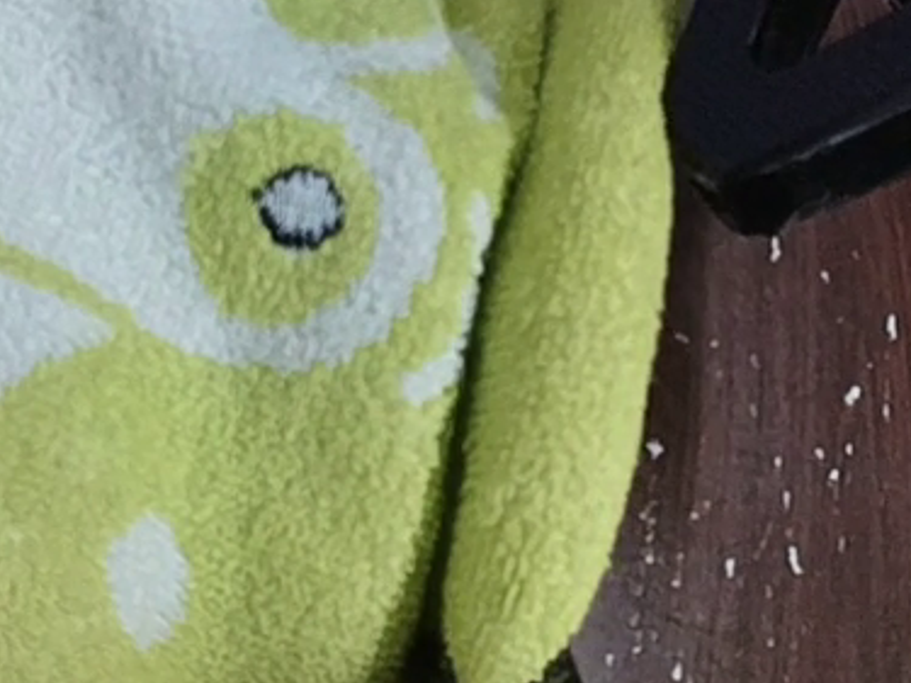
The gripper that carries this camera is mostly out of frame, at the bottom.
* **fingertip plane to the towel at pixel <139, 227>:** 1.6 centimetres
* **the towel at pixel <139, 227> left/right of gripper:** left
